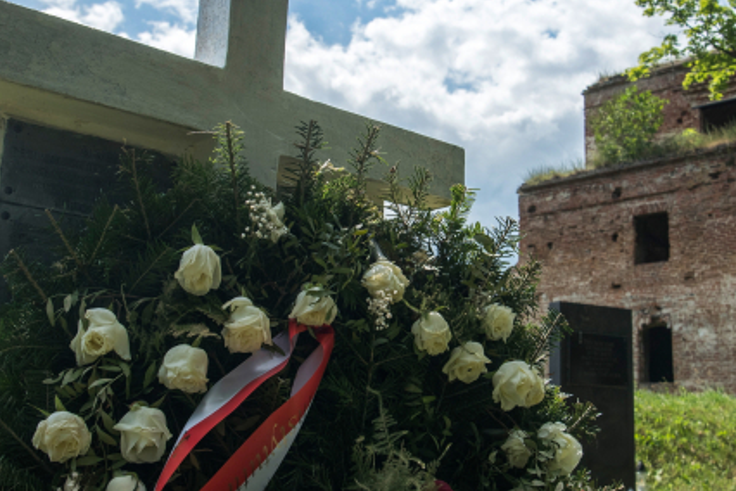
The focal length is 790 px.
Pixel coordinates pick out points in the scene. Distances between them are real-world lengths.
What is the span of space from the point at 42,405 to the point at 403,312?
0.93m

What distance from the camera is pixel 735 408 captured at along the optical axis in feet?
36.3

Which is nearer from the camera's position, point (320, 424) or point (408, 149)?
point (320, 424)

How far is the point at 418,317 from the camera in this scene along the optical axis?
2.23 m

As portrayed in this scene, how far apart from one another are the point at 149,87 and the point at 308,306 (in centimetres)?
110

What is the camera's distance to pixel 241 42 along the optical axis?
294 cm

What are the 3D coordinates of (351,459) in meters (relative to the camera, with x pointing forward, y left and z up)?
(2.04, 0.04, -0.54)

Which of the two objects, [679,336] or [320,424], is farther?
[679,336]

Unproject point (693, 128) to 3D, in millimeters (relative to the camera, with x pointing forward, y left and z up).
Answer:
(20372, -8758, 3142)

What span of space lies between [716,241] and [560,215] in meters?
3.61

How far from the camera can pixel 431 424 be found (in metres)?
2.16

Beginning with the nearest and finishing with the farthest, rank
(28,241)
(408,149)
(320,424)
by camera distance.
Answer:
(320,424) → (28,241) → (408,149)

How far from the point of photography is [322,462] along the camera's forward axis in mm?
2044

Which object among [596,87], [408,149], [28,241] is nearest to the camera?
[28,241]

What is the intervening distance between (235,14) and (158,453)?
1711 mm

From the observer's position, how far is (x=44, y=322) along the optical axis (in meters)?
2.10

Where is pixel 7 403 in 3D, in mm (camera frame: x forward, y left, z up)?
(2003, 853, -377)

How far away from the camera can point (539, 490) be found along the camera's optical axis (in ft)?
7.23

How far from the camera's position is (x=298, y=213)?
2269 mm

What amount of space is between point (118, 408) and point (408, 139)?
1.73 metres

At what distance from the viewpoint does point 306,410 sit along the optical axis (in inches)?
77.3

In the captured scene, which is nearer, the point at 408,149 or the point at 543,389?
the point at 543,389

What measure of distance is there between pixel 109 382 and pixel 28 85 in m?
1.02
